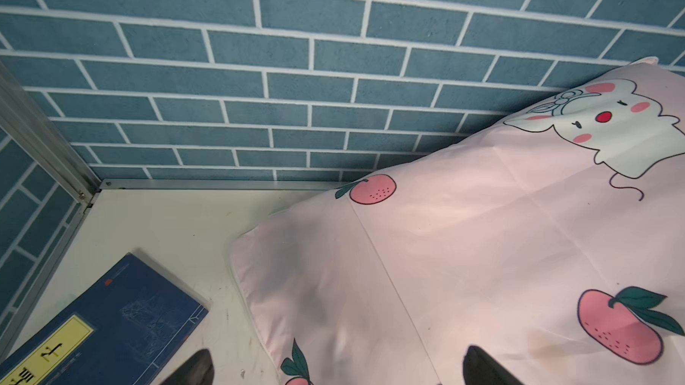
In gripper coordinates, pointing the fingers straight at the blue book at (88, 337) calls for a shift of 280 millimetres left and 167 millimetres down.
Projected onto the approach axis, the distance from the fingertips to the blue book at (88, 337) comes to 122 millimetres.
